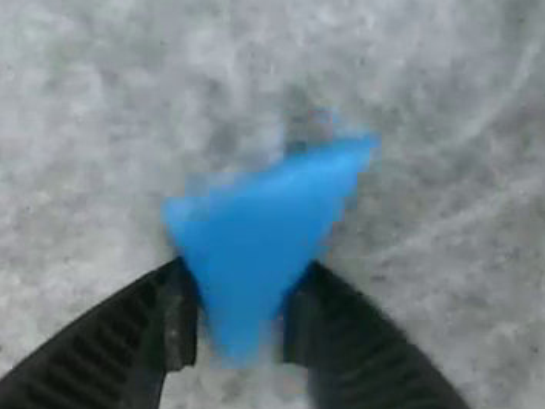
The estimated depth of the point at <264, 25> from the camera is 4.2 in.
The scene depth at the point at <203, 279> is 4.6 in.
In camera coordinates, the point at <248, 43> has a depth of 4.3 in.
The scene depth at the point at <459, 183> is 4.8 in.
The point at <382, 186> is at a depth of 4.8 in.
The point at <171, 320> has a depth from the camera of 4.4 in.
Looking through the camera, the point at <407, 156> is about 4.7 in away.
